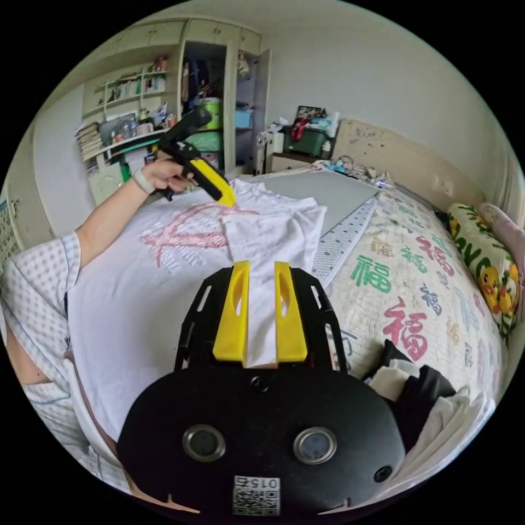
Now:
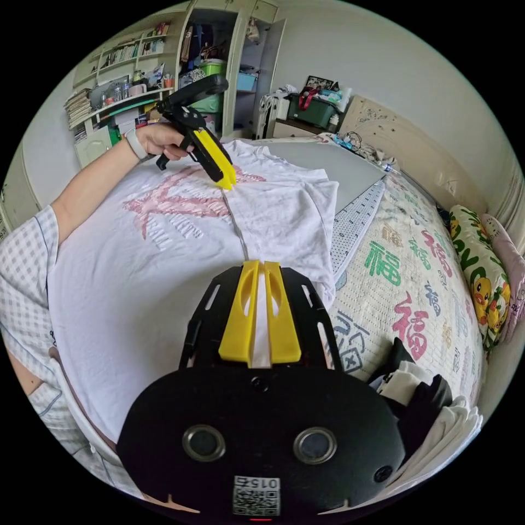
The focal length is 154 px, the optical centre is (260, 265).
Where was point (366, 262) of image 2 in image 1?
[352, 275]
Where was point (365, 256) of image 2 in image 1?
[351, 270]
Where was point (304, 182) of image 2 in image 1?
[294, 212]
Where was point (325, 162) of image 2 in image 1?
[315, 190]
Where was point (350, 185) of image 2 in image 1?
[338, 208]
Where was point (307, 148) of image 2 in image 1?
[299, 179]
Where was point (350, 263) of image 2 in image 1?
[335, 277]
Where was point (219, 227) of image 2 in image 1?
[219, 256]
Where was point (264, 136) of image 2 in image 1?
[263, 171]
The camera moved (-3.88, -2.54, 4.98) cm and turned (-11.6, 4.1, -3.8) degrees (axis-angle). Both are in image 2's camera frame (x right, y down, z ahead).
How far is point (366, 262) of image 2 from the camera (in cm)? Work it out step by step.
Same point in image 1: (352, 275)
Lens distortion: too large to triangulate
Depth: about 29.5 cm
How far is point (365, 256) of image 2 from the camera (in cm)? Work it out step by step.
Same point in image 1: (351, 270)
Lens distortion: too large to triangulate
Depth: about 30.5 cm
